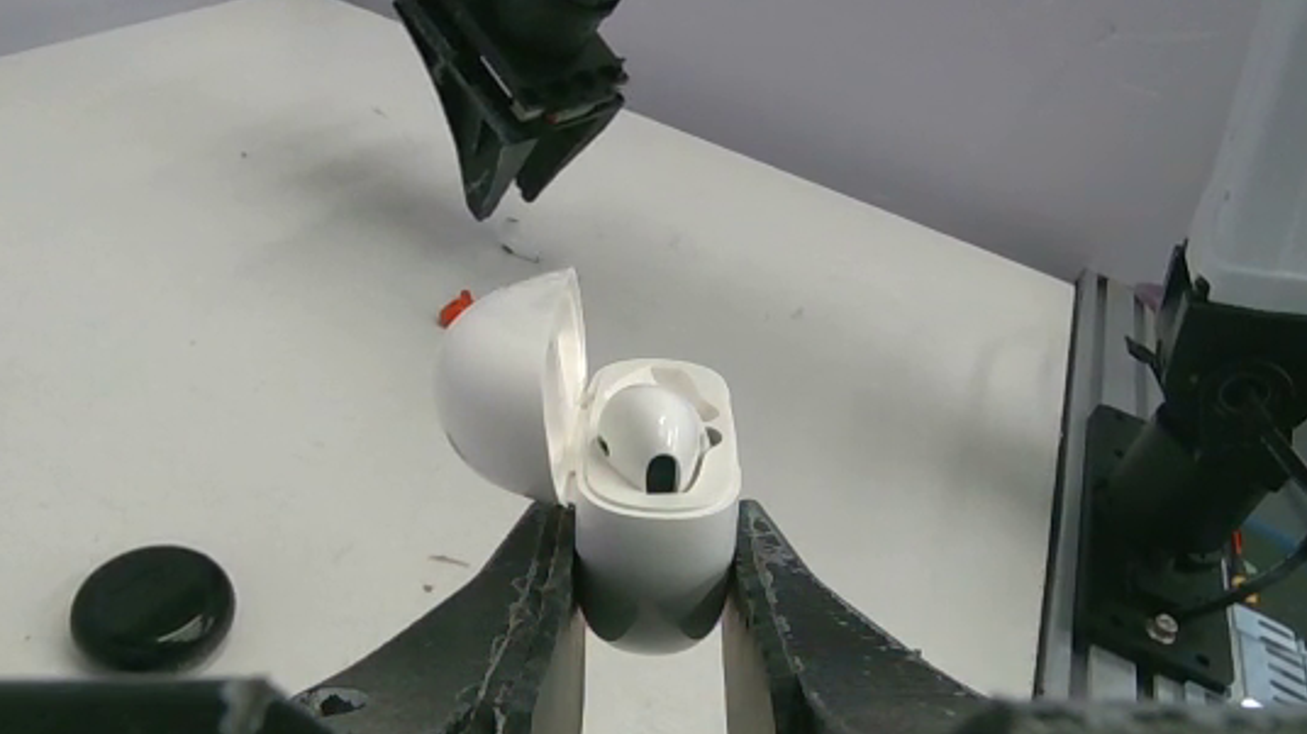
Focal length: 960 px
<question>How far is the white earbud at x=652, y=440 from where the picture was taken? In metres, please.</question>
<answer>0.113 metres</answer>
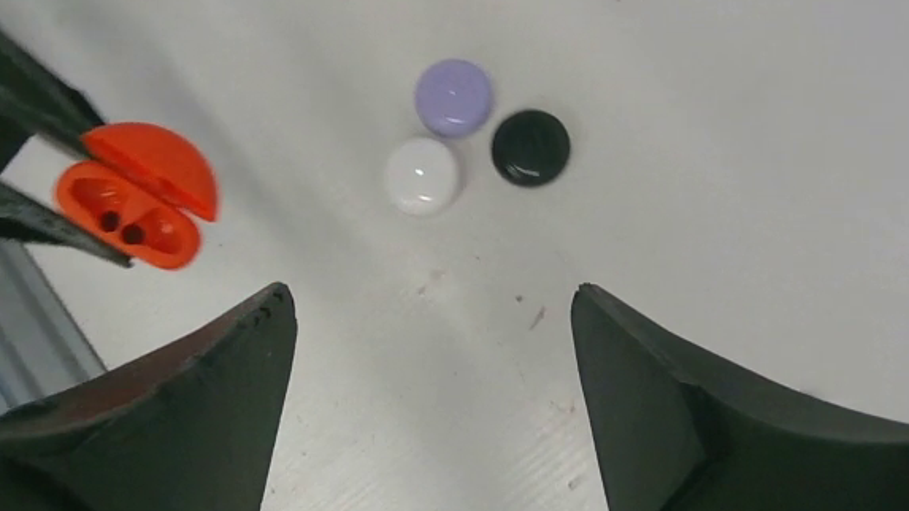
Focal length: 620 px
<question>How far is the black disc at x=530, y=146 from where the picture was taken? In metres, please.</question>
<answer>0.376 metres</answer>
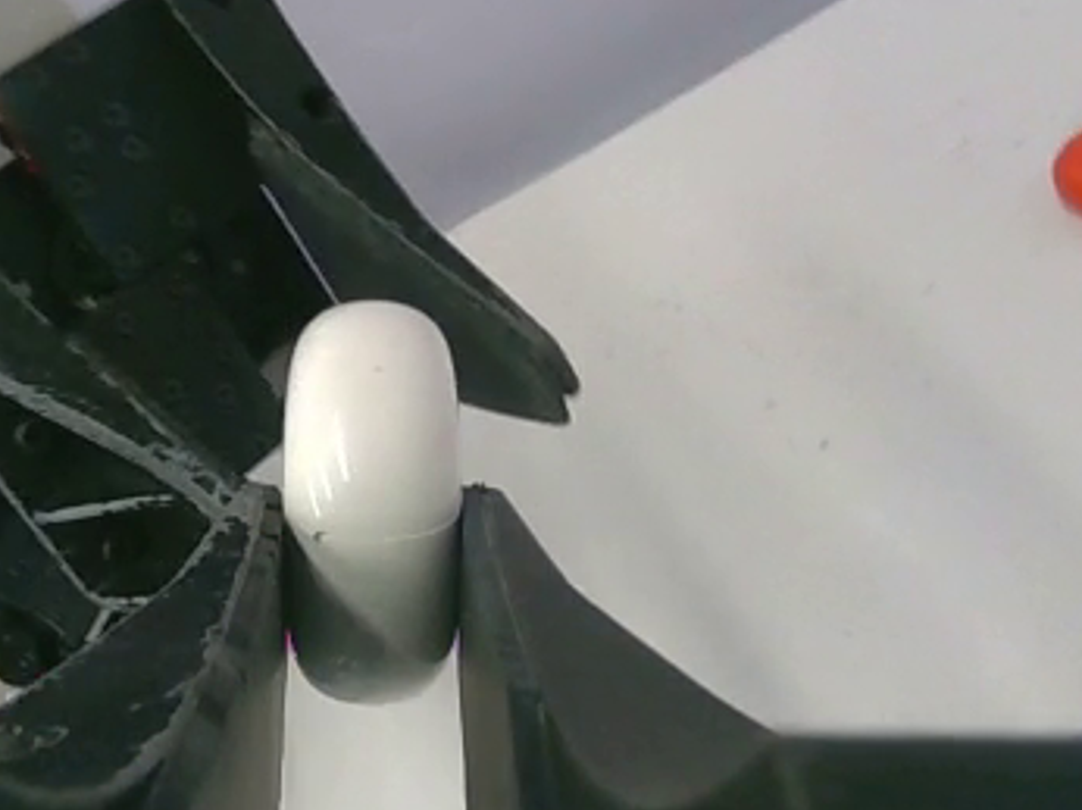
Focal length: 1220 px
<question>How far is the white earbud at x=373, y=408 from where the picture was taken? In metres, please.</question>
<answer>0.133 metres</answer>
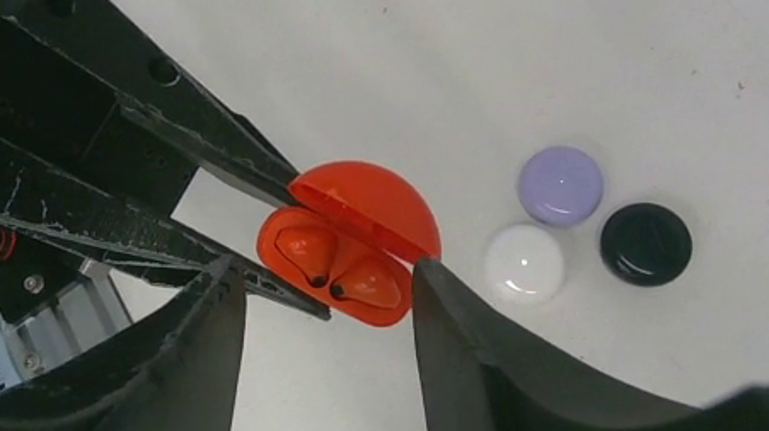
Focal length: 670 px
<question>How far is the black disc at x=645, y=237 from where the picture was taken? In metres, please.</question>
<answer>0.379 metres</answer>
